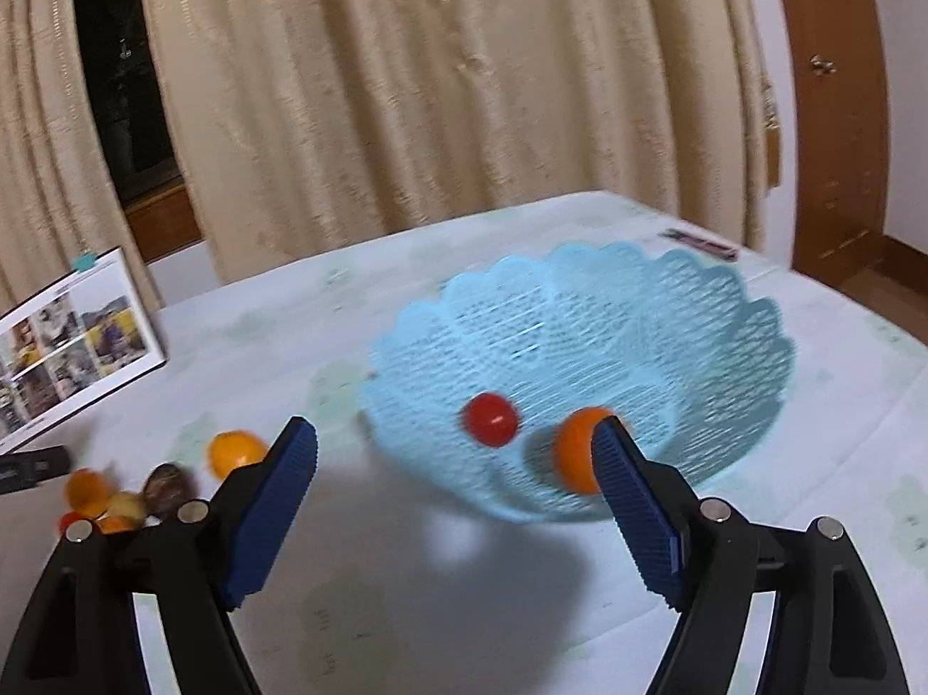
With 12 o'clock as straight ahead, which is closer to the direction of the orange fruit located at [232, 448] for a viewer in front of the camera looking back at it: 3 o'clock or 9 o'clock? 3 o'clock.
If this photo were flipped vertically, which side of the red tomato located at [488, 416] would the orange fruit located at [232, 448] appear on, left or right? Left.
